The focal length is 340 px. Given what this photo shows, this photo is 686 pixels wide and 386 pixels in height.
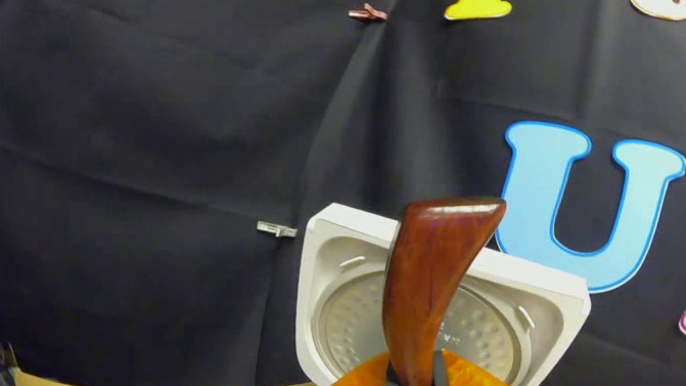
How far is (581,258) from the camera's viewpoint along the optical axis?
407 millimetres

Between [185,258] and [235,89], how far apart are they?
505mm

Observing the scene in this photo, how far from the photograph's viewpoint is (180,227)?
0.80 metres

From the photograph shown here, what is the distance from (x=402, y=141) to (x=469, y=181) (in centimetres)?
16.2

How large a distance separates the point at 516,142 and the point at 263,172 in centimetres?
58.8

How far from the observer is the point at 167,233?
2.571 ft

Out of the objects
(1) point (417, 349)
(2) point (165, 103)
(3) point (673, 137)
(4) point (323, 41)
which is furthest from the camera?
(4) point (323, 41)

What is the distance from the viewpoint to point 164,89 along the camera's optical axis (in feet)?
2.16

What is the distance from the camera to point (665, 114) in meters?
0.33

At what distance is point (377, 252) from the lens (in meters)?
0.23

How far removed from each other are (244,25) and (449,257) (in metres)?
0.85

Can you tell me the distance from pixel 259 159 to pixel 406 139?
1.266ft

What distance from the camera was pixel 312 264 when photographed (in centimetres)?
24.3

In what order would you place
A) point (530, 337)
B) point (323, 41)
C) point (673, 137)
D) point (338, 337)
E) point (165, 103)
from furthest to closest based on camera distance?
1. point (323, 41)
2. point (165, 103)
3. point (673, 137)
4. point (338, 337)
5. point (530, 337)

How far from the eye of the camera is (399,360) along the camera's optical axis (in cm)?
9.8

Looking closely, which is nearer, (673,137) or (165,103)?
(673,137)

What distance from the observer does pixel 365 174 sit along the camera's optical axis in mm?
669

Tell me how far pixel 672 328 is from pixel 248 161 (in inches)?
38.08

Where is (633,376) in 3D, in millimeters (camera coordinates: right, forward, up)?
(437, 283, -340)

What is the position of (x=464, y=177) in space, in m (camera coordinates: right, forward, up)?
(0.213, 0.550, 0.032)

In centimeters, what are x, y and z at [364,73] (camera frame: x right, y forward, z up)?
(3.9, 71.4, 31.3)

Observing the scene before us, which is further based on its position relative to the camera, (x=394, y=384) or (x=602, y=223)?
(x=602, y=223)
